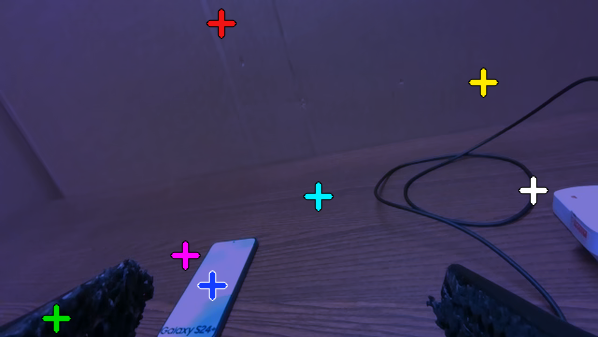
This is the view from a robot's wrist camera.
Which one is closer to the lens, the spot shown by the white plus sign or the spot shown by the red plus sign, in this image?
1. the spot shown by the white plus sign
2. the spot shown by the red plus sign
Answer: 1.
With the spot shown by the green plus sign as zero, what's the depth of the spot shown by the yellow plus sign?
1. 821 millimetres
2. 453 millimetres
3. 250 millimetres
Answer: 2.
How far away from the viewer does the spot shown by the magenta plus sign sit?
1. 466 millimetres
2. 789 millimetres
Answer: 1.
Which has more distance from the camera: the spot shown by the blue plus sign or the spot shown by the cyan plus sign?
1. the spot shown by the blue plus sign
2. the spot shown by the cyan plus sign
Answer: 2.
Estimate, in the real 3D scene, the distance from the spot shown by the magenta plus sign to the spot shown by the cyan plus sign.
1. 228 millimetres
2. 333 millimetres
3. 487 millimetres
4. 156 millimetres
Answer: 1.
